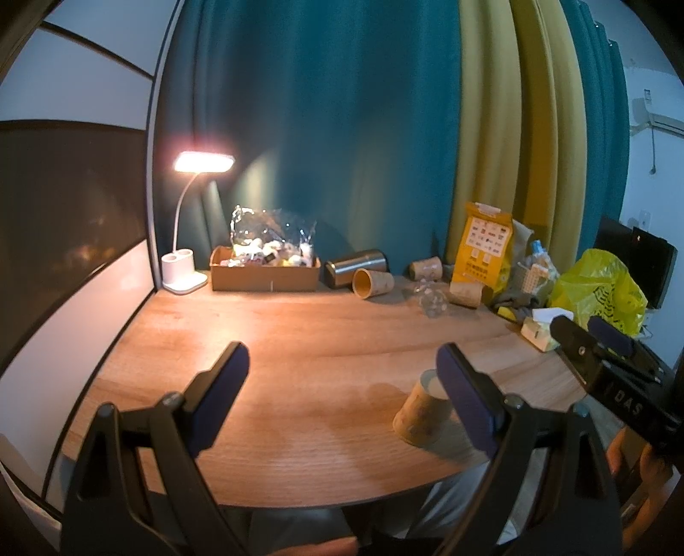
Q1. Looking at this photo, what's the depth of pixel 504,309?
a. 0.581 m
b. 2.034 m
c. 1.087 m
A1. a. 0.581 m

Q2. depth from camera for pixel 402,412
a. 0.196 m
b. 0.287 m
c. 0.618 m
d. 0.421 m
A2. b. 0.287 m

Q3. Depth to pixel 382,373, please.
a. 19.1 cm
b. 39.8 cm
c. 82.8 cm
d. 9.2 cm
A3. b. 39.8 cm

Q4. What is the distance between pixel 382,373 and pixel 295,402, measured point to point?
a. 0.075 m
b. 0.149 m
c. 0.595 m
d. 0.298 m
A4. b. 0.149 m

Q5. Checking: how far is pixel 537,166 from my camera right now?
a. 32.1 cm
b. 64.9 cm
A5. b. 64.9 cm

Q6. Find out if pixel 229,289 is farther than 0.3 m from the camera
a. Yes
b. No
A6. a. Yes

